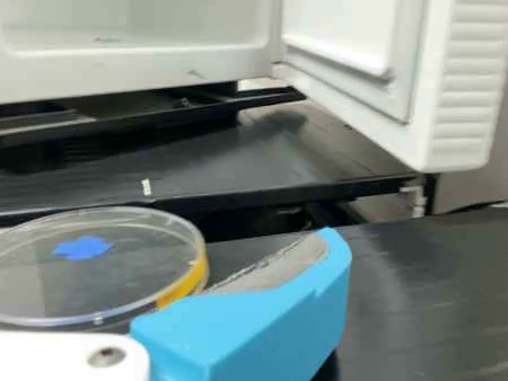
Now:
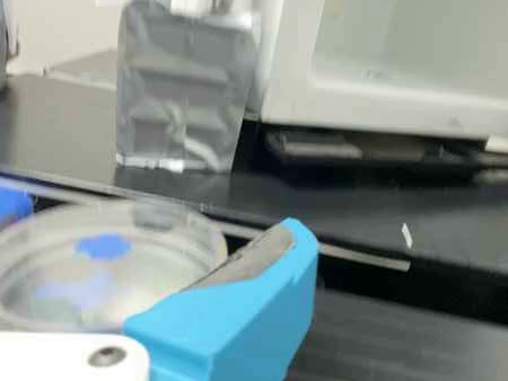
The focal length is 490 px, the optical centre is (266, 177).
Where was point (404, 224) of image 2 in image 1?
[146, 180]
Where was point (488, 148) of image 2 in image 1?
[237, 92]
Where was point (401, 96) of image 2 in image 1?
[126, 54]
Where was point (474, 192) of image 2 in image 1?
[226, 133]
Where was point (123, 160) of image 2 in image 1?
out of view
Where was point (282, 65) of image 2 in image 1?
out of view
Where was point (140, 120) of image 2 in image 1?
out of view
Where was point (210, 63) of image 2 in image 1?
out of view
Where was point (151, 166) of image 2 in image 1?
out of view
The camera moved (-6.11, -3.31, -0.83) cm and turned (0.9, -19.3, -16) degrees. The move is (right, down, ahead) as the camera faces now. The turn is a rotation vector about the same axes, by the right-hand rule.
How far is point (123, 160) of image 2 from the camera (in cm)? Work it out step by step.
Same point in image 1: out of view, so can't triangulate
Depth ≈ 36.6 cm
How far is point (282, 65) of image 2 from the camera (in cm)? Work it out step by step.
Same point in image 1: out of view, so can't triangulate
Depth ≈ 37.0 cm
